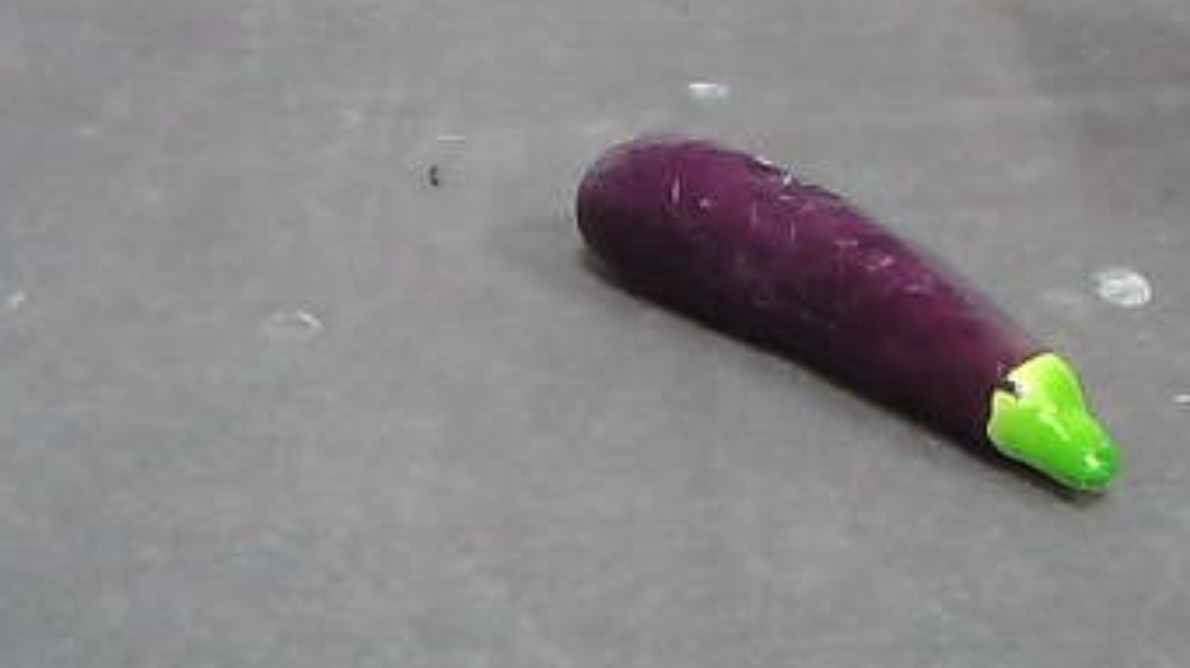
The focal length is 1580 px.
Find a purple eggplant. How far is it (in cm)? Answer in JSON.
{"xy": [827, 288], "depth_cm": 38.9}
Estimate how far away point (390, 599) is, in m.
0.327
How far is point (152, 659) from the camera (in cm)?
30.9
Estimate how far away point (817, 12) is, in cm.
63.9
